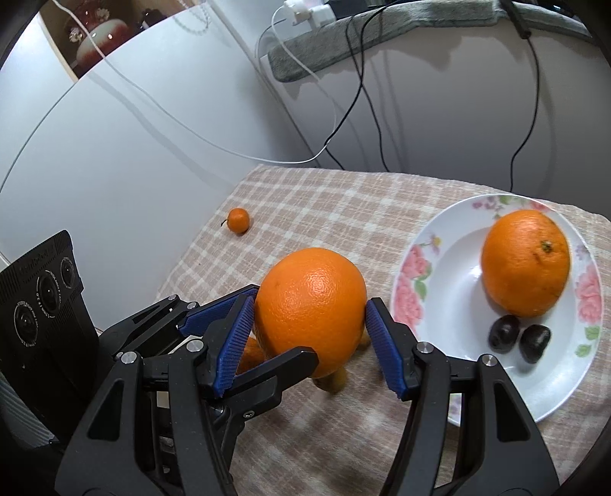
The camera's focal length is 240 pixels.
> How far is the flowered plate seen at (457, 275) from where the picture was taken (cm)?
15.7 cm.
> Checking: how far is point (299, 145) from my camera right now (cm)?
55.6 cm.
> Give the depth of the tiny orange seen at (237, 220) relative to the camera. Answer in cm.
32.8 cm.
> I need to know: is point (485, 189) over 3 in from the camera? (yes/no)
Yes.
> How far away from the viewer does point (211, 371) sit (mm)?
65 mm.
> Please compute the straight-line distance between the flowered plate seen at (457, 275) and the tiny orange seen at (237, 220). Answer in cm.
28.3 cm.
